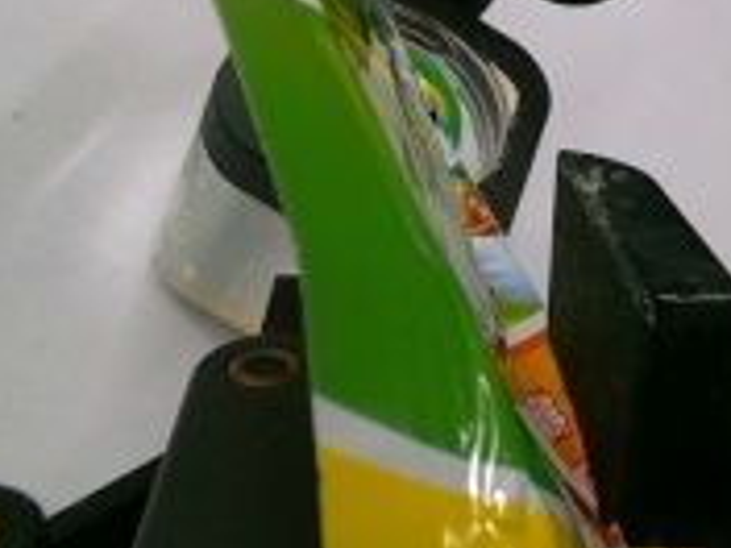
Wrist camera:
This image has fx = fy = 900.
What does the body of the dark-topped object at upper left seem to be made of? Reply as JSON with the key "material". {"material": "clear plastic or glass"}
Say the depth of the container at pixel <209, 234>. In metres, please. 0.220 metres.
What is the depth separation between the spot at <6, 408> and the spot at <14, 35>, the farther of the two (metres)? 0.043 metres.
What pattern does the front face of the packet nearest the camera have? green, white and yellow bands
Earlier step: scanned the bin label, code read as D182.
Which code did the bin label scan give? D182
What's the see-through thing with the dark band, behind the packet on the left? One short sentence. It looks like a clear jar or container.
